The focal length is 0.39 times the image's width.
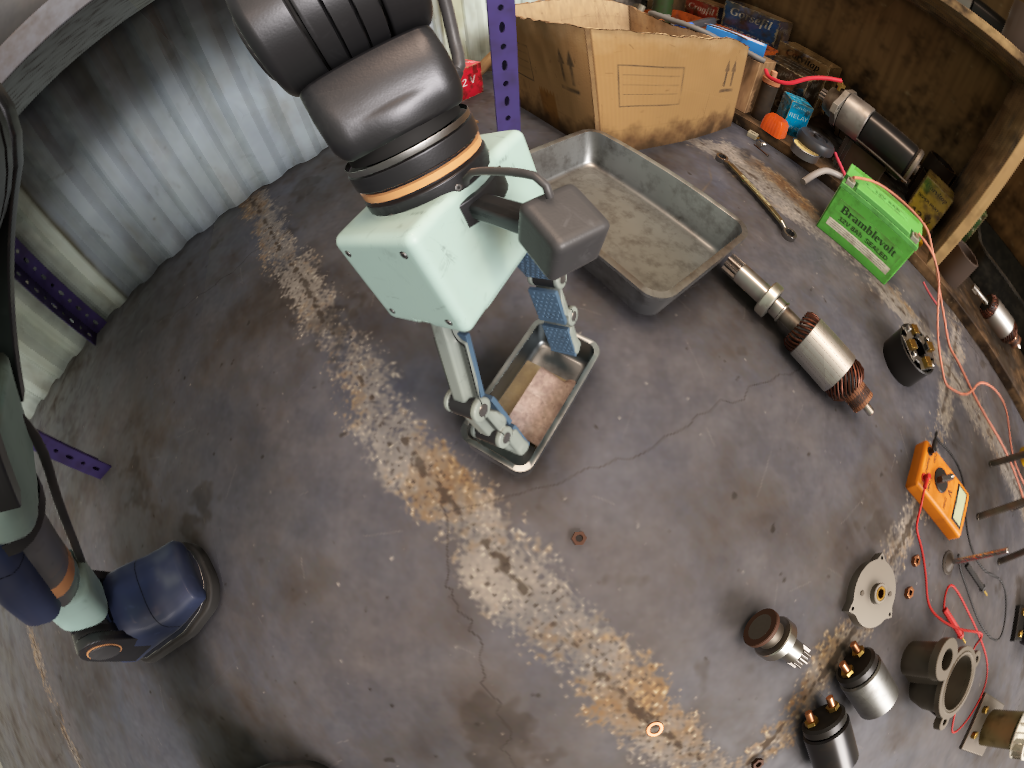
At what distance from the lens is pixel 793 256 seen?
17.03 inches

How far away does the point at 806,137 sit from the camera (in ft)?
1.610

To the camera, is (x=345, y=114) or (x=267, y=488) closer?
(x=345, y=114)

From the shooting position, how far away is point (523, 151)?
17.8 cm

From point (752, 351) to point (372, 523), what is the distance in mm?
414

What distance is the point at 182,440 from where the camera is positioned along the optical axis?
14.09 inches

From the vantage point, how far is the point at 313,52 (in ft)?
0.306

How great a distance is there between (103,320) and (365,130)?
2.567ft

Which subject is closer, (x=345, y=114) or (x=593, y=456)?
(x=345, y=114)

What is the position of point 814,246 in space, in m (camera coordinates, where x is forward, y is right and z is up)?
(0.442, 0.444, 0.202)

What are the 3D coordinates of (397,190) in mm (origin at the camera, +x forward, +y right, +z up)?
(145, -47, 79)

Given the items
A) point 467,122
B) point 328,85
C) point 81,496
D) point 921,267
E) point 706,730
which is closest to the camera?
point 328,85

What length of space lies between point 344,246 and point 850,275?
0.634 metres

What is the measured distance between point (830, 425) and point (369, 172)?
1.519 ft

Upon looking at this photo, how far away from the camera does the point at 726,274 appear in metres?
0.398

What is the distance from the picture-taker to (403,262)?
15.4 centimetres

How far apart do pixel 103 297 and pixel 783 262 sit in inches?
43.72

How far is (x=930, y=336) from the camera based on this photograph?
371 mm

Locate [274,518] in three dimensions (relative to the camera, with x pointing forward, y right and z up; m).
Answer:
(0.320, -0.228, -0.129)

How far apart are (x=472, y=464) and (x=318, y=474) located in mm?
149

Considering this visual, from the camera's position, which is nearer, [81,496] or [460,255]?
[460,255]

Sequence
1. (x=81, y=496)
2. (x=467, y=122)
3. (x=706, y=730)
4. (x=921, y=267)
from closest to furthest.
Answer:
1. (x=467, y=122)
2. (x=706, y=730)
3. (x=81, y=496)
4. (x=921, y=267)

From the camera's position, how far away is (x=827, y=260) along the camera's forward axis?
1.413 ft
